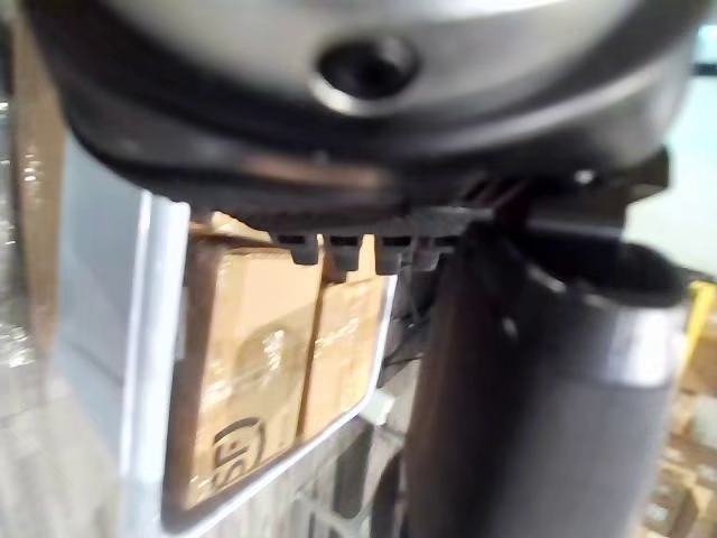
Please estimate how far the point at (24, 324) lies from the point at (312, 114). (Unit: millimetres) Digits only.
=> 841
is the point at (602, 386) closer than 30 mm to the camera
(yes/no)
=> No.
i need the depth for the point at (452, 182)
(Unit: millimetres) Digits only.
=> 54
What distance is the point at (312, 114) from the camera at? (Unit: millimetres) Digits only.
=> 48
